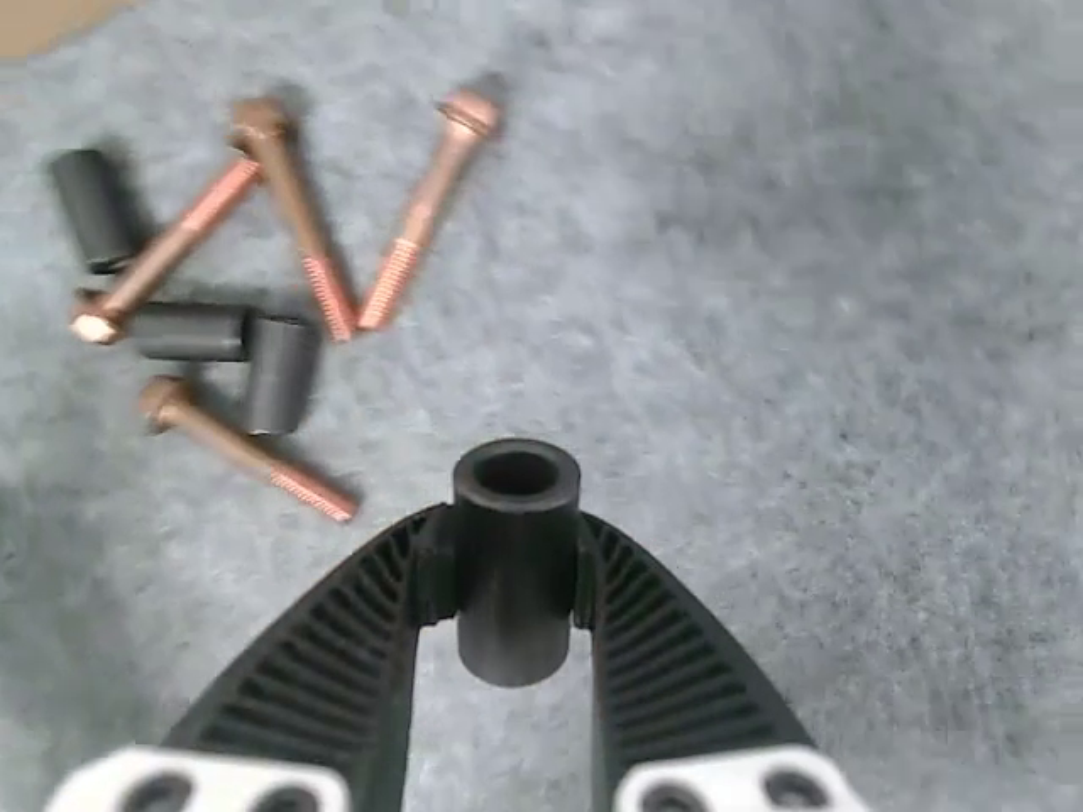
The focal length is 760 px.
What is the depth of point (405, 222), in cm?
23.3
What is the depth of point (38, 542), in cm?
25.9
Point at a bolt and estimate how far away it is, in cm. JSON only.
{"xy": [166, 405], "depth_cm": 23.5}
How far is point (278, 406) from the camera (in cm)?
23.0
